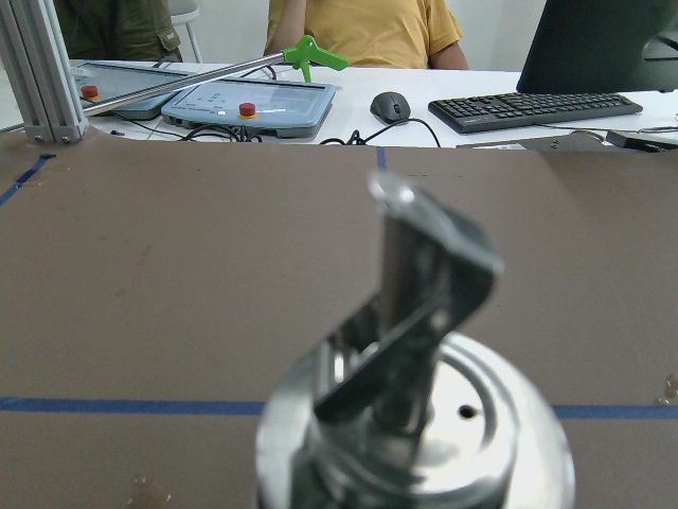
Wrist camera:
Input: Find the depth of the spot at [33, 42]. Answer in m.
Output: The depth of the spot at [33, 42] is 0.529m.
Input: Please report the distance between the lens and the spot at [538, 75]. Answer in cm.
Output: The distance from the camera to the spot at [538, 75] is 69.3cm.
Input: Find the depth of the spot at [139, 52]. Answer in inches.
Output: In camera coordinates, the spot at [139, 52] has a depth of 58.3in.
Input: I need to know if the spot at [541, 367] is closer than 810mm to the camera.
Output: Yep
